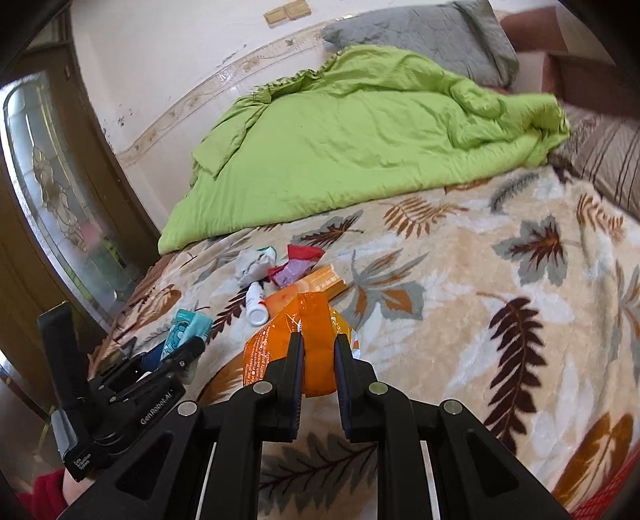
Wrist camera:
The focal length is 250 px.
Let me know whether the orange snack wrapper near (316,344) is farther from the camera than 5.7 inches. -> no
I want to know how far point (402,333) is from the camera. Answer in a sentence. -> Its depth is about 8.8 inches.
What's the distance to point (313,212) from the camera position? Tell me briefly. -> Approximately 20.8 inches.
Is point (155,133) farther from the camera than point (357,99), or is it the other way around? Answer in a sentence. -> Point (155,133) sits farther back.
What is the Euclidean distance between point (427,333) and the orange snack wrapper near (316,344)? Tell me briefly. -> roughly 5.5 inches
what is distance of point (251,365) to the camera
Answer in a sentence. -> It's 5.2 inches away.
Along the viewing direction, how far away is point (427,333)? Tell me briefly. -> 8.2 inches.
